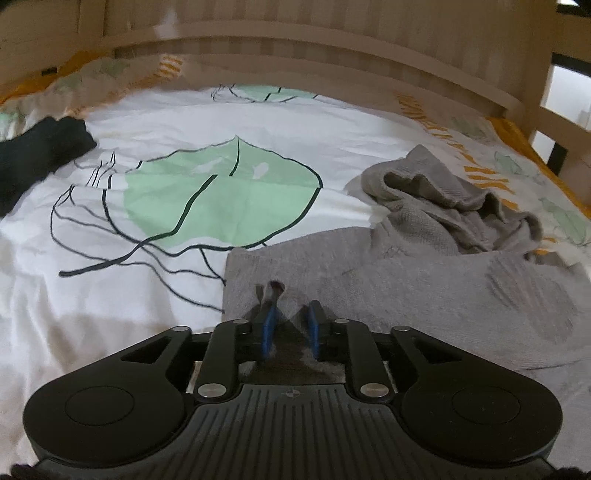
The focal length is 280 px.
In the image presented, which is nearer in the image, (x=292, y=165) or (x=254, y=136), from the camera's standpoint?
(x=292, y=165)

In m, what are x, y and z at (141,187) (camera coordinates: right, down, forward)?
(-0.154, -0.061, 0.247)

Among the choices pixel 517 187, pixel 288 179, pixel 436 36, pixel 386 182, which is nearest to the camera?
pixel 386 182

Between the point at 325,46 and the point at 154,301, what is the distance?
1013 mm

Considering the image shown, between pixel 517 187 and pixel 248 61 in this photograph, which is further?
pixel 248 61

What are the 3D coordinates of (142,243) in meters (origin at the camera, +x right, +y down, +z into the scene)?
(-0.114, -0.003, 0.186)

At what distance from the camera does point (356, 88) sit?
0.744 m

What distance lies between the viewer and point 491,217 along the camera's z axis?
26.2 cm

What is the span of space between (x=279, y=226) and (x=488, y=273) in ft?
0.590

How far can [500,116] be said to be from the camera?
2.688 ft

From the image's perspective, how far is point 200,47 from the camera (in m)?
0.789

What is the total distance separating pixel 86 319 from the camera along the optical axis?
0.128 metres

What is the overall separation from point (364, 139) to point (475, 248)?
0.289 metres

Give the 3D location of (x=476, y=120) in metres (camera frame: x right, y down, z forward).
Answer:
(0.669, -0.464, 0.758)

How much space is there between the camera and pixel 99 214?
20.2 cm

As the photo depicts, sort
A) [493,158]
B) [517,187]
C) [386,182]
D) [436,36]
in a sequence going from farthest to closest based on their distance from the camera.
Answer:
[436,36]
[493,158]
[517,187]
[386,182]

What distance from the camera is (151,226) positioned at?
20.3 cm

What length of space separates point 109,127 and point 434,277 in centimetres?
51.4

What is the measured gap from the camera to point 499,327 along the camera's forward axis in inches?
5.79

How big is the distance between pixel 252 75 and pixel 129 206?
0.727 metres

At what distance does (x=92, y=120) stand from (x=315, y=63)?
75.2 centimetres

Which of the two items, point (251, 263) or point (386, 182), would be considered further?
point (386, 182)

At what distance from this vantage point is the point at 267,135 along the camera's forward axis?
398 mm
